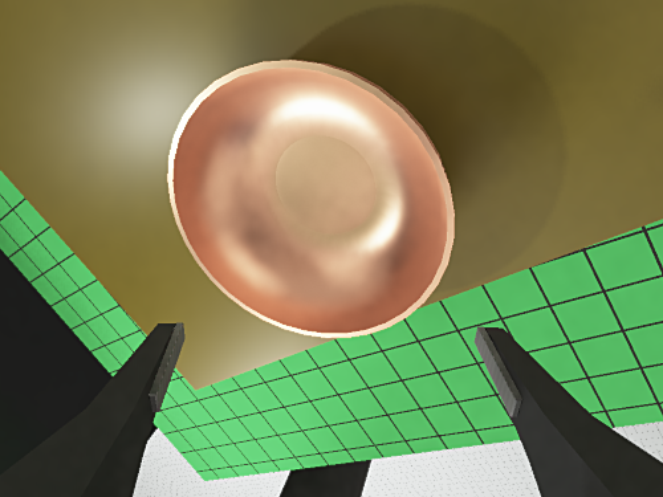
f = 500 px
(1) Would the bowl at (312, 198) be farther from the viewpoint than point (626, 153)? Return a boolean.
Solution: true
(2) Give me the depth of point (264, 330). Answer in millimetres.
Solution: About 363 millimetres from the camera.
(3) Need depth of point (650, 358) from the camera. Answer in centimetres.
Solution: It's about 28.3 centimetres away.
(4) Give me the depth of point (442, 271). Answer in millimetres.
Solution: The depth is 241 millimetres.
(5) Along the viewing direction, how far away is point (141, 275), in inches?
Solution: 14.8 inches.
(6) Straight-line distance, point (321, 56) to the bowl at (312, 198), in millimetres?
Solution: Looks like 78 millimetres.
